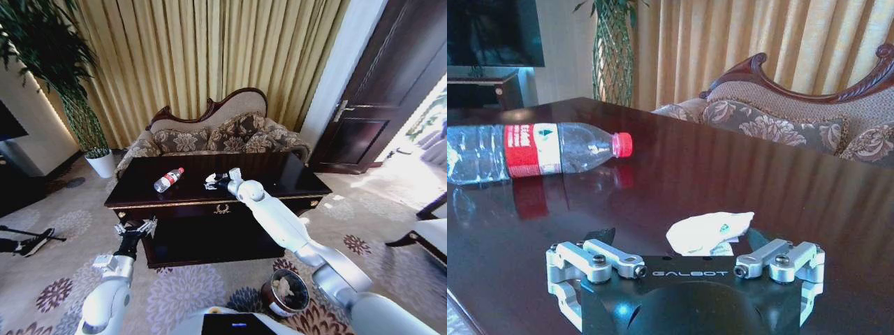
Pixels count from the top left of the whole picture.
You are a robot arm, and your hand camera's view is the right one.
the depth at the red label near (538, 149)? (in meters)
Around 0.304 m.

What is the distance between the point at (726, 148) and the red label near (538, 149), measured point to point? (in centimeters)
It comes to 27.2 cm.

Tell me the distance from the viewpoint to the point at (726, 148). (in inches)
17.2 in, roughly.

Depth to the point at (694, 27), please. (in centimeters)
I'd say 223.7 cm.

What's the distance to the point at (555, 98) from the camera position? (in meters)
The point at (555, 98) sits about 2.524 m away.

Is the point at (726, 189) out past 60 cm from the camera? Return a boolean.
false

